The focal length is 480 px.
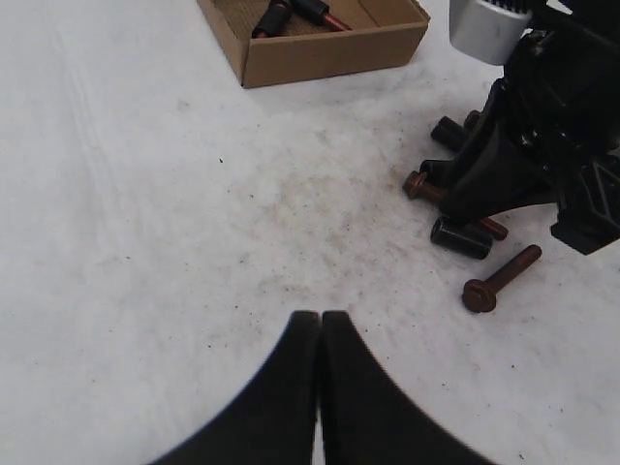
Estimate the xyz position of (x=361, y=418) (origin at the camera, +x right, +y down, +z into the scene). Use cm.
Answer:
(0.8, 3.1, 7.2)

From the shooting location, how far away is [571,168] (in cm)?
20.9

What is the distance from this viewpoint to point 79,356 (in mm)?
224

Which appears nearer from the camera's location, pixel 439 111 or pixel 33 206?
pixel 33 206

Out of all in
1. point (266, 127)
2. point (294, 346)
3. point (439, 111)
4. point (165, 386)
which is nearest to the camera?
point (294, 346)

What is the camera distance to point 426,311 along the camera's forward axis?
0.908 ft

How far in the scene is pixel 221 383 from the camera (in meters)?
0.230

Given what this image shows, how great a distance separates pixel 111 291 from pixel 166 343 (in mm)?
40

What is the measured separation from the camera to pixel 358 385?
0.270ft

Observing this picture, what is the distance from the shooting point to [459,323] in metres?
0.277

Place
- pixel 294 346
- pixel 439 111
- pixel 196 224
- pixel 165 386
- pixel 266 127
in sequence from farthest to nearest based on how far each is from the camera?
pixel 439 111
pixel 266 127
pixel 196 224
pixel 165 386
pixel 294 346

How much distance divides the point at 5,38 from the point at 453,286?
0.339m

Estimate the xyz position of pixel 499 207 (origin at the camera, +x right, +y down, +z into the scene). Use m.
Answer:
(0.108, -0.002, 0.275)

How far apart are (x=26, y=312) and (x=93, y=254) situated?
0.041m

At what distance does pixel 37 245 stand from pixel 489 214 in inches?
9.84

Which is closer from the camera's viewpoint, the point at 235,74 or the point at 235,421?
the point at 235,421

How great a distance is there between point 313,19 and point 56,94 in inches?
8.34

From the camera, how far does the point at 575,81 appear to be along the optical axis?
215 millimetres

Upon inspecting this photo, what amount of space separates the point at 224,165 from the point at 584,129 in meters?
0.200

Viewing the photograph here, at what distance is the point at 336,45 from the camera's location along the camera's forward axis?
351mm

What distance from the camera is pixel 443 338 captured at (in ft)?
0.882

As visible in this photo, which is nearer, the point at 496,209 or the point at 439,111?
the point at 496,209

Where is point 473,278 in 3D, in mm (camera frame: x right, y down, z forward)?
(101, 41, 297)
